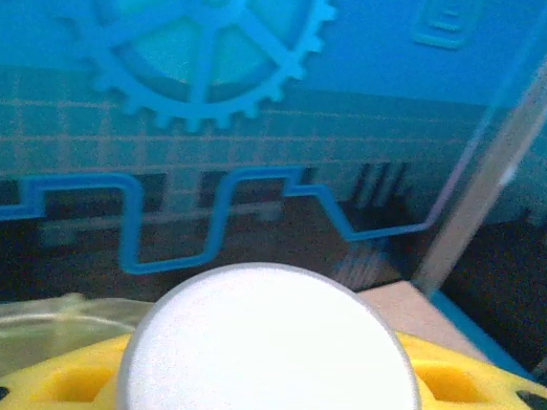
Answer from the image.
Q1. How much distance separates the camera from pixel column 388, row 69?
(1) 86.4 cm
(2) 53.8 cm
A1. (2)

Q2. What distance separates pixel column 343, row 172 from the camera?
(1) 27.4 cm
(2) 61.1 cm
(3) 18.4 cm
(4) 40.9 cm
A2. (2)

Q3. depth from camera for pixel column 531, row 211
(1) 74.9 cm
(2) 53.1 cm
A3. (1)

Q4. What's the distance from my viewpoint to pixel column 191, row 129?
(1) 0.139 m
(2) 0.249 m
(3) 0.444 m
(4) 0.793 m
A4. (3)

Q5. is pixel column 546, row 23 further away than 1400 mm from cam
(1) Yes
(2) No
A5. (2)

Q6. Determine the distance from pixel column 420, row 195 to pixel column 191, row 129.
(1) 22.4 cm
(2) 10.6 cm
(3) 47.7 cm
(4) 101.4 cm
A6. (3)

